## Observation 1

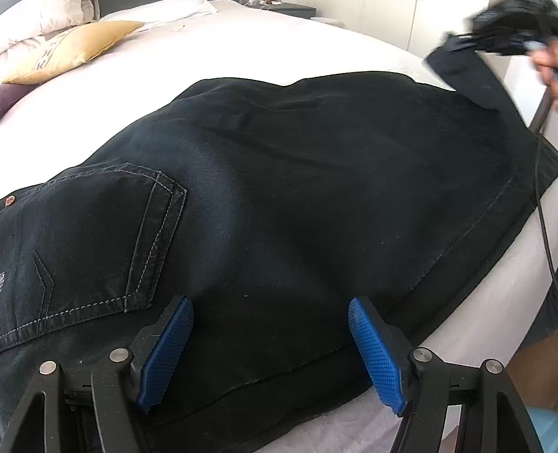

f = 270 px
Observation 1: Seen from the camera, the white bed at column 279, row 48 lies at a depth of 47.2 cm.
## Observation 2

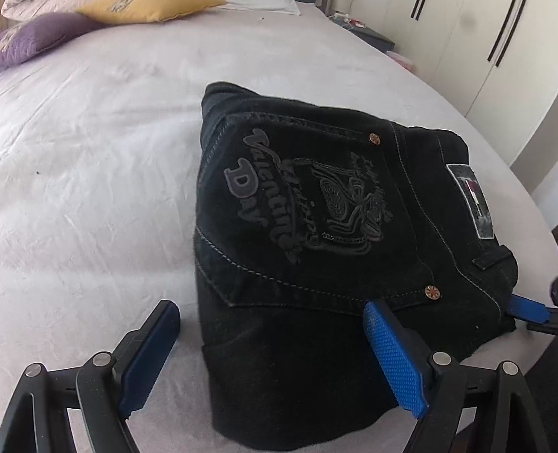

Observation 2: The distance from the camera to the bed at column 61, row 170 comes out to 19.8 cm.
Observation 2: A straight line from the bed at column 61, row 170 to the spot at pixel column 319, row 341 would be 27.3 cm long.
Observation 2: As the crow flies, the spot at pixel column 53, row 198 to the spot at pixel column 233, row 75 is 32.3 cm.
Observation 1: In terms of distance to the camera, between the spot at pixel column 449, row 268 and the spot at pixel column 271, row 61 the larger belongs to the spot at pixel column 271, row 61.
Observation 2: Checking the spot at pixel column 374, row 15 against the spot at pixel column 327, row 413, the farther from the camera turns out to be the spot at pixel column 374, row 15.
